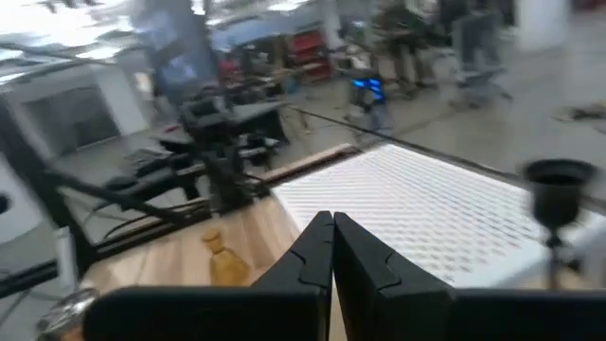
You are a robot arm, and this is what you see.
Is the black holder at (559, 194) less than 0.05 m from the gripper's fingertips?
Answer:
Nope.
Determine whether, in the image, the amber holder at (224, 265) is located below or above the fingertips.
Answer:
Below.
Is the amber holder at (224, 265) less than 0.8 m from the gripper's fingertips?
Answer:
Yep.
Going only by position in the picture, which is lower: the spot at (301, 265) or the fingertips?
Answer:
The spot at (301, 265).
